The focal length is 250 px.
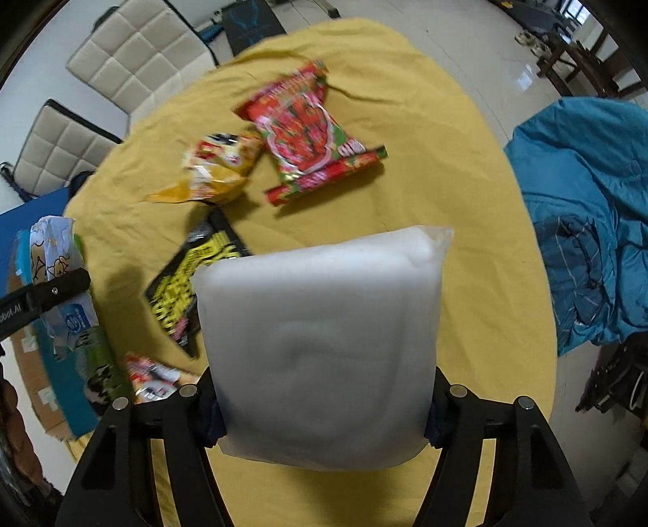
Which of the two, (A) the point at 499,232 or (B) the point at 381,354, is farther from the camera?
(A) the point at 499,232

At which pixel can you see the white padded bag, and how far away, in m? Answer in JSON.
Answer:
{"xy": [324, 345], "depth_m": 0.072}

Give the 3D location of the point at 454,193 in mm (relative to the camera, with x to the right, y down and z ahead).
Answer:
(93, -51, 158)

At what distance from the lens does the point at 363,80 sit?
0.561 feet

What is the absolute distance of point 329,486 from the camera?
17.2 centimetres

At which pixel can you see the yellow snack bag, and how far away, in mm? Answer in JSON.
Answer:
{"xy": [214, 169], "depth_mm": 162}

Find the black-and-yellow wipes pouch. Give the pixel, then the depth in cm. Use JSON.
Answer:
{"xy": [186, 285], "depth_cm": 18.5}

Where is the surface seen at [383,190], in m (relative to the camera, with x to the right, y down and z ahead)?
(0.041, -0.051, 0.167)

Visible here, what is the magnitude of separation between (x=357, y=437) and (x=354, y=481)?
0.17 metres

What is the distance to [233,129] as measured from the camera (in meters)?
0.19

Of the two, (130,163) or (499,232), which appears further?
(130,163)

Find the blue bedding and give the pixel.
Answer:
(589, 222)

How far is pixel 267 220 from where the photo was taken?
0.18 meters

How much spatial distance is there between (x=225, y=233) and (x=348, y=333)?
0.15m

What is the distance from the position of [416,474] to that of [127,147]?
1.586 feet

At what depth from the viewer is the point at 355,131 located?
0.560 feet

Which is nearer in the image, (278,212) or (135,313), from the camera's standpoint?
(278,212)

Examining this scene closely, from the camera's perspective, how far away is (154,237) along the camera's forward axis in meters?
0.21

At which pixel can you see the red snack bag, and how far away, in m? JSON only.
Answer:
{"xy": [312, 132], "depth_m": 0.153}

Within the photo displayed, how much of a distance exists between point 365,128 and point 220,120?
0.443 ft

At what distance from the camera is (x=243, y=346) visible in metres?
0.07

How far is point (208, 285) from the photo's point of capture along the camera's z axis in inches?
2.99
